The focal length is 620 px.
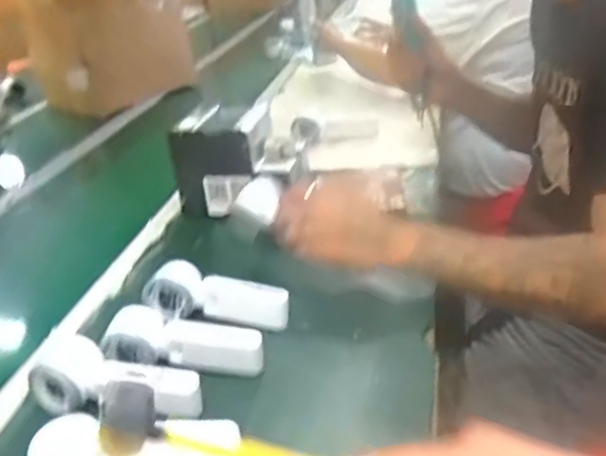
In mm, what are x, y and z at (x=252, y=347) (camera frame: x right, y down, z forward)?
(-52, 122, 633)

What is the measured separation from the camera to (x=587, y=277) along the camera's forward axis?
62.3 centimetres

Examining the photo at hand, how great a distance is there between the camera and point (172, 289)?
0.705 metres

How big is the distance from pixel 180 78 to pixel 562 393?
1.270m

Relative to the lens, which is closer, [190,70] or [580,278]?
[580,278]

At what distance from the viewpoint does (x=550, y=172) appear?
0.811 meters

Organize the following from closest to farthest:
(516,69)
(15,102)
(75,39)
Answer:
(516,69) → (75,39) → (15,102)

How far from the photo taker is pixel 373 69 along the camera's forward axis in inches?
59.85

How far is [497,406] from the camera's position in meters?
0.838

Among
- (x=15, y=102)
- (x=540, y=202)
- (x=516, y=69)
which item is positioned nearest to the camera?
(x=540, y=202)

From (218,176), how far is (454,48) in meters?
0.870

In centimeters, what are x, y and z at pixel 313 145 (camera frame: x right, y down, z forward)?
(2.1, -16.2, 122.5)

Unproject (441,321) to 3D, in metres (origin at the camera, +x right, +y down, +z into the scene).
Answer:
(0.224, 0.151, 1.003)

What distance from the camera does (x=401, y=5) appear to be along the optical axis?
0.896 meters

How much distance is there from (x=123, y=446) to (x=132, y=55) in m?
1.487

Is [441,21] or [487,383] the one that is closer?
[487,383]

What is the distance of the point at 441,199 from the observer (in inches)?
64.37

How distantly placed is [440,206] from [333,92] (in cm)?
41.4

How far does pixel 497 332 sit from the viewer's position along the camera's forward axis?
0.884m

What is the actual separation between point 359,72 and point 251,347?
3.448 feet

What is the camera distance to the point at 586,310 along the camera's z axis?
645 millimetres

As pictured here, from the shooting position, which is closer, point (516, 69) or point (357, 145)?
point (357, 145)

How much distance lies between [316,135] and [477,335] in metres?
0.526
